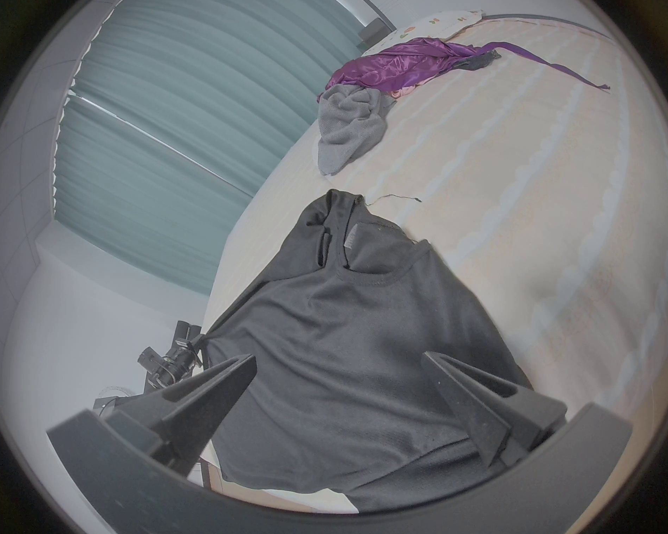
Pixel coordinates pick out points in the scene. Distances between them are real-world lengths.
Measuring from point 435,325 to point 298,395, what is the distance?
17.3 cm

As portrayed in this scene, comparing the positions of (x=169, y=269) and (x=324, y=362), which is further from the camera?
(x=169, y=269)

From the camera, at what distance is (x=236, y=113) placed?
1.029m

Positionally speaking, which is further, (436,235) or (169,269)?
(169,269)

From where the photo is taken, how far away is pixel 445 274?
12.6 cm

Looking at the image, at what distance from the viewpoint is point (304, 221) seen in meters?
0.289

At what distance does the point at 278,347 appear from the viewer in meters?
0.244

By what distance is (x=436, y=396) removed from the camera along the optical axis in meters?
0.097

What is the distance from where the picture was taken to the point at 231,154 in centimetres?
123.8

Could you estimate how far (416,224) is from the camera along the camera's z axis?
171mm

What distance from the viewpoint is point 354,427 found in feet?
0.406

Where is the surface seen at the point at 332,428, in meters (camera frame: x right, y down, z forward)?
(-0.002, 0.152, 0.137)

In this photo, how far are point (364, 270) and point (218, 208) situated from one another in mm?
1865

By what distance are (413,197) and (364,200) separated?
76mm

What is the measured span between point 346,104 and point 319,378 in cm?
43.0

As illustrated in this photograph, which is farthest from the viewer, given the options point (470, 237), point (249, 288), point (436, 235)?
point (249, 288)

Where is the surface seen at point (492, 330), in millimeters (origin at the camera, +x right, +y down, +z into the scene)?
(101, 41, 89)

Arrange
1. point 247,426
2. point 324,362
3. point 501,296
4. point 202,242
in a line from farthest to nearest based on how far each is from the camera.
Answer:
point 202,242, point 247,426, point 324,362, point 501,296

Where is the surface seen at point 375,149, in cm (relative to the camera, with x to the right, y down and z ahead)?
(7.3, -20.7, 28.4)

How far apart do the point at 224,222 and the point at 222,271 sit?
103.2 centimetres

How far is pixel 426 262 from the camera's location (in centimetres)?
13.8

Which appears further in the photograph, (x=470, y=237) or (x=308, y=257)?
(x=308, y=257)

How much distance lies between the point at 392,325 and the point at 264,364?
0.718 feet
